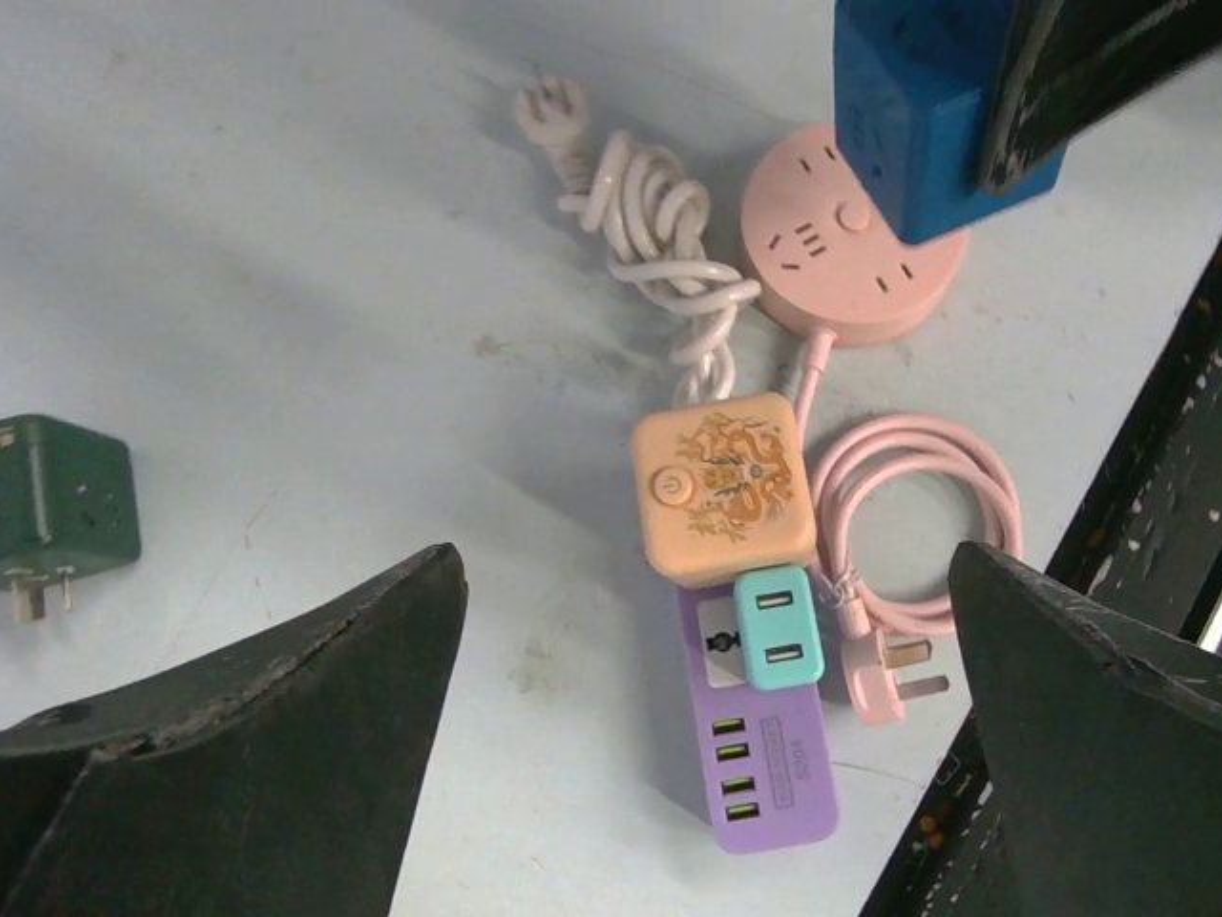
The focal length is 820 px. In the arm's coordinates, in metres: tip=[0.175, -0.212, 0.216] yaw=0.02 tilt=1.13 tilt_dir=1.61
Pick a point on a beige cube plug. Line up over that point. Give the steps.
Beige cube plug: pixel (722, 486)
Spot straight below the gripper: (726, 615)
Gap right in the picture ≈ 0.000 m
Gap up in the picture ≈ 0.039 m
Picture right, in the arm's axes = (cos(yaw), sin(yaw)) = (cos(0.02), sin(0.02)) = (1.000, 0.020)
Picture up, in the arm's axes = (-sin(yaw), cos(yaw)) = (-0.020, 1.000)
Move = gap right × picture right + gap up × picture up = 0.000 × (1.000, 0.020) + 0.039 × (-0.020, 1.000) = (-0.001, 0.039) m
New position = tip + move = (0.175, -0.212) + (-0.001, 0.039) = (0.174, -0.173) m
Length of the move = √((-0.001)² + 0.039²) = 0.039 m
Lined up before moving (within 0.02 m)? 0.039 ≥ 0.02, so no
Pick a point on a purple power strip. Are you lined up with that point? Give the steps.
Purple power strip: pixel (762, 726)
Spot straight below the gripper: (726, 615)
Gap right in the picture ≈ 0.013 m
Gap up in the picture ≈ -0.041 m
Picture right, in the arm's axes = (cos(yaw), sin(yaw)) = (cos(0.02), sin(0.02)) = (1.000, 0.020)
Picture up, in the arm's axes = (-sin(yaw), cos(yaw)) = (-0.020, 1.000)
Move = gap right × picture right + gap up × picture up = 0.013 × (1.000, 0.020) + (-0.041) × (-0.020, 1.000) = (0.014, -0.041) m
New position = tip + move = (0.175, -0.212) + (0.014, -0.041) = (0.189, -0.253) m
Length of the move = √(0.014² + (-0.041)²) = 0.043 m
Lined up (within 0.02 m)? 0.043 ≥ 0.02, so no
